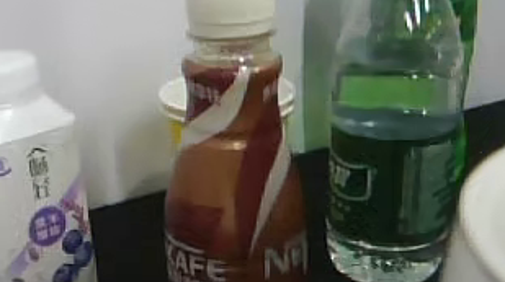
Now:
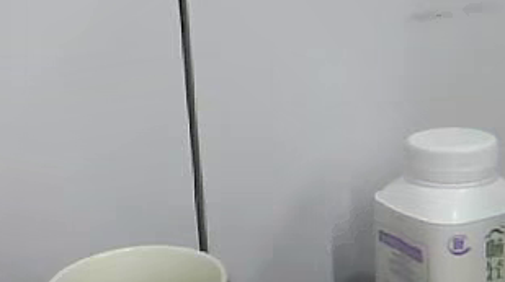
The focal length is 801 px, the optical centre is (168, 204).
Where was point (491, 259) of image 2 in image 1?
[36, 178]
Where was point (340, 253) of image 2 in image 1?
out of view
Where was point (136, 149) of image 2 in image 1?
out of view
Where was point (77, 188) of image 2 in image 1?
out of view
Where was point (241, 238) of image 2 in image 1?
out of view
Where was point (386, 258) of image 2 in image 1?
out of view
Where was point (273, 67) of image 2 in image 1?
out of view
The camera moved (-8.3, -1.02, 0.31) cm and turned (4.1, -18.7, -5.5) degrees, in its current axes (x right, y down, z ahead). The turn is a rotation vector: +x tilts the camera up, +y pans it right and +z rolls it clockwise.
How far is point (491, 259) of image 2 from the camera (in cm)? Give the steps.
Same point in image 1: (36, 178)
Lens distortion: small
Corrected for the turn = (36, 178) rotated by (-4.1, 18.7, 5.5) degrees = (300, 236)
Parallax in x = 300 − 491 = -191 px
Pixels from centre = 300 − 168 = 132 px
Depth = (focal length × move right − pixels from centre × move ahead) / parallax = (801 × (-8.3) − 132 × 0.31) / (-191) = (-6648.3 − 40.92) / (-191) = -6689.22 / (-191) = 35.0 cm
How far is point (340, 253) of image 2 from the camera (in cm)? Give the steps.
Same point in image 1: out of view, so can't triangulate
Depth ≈ 46.0 cm
